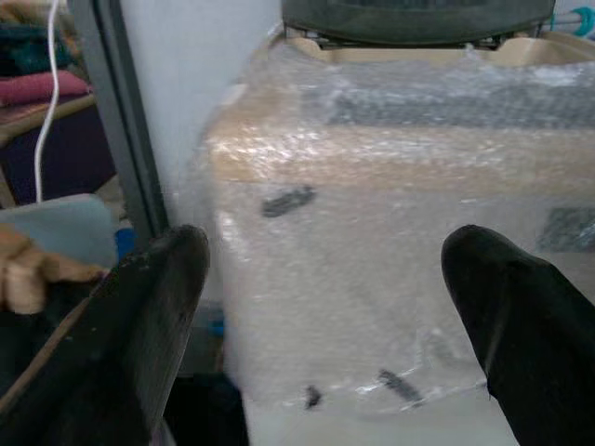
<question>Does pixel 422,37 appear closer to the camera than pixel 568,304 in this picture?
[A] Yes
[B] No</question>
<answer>B</answer>
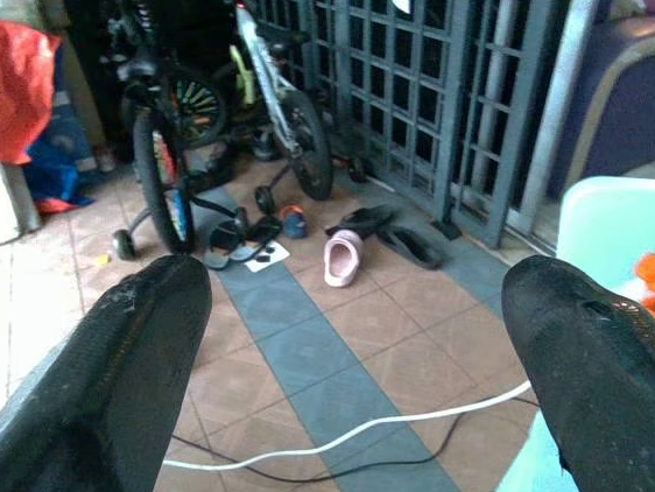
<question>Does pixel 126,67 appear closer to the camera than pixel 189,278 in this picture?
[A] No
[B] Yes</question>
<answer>A</answer>
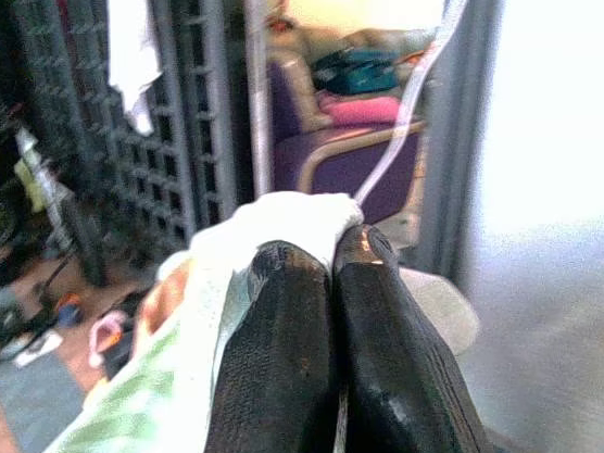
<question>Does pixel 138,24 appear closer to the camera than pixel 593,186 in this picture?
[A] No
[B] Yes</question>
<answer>A</answer>
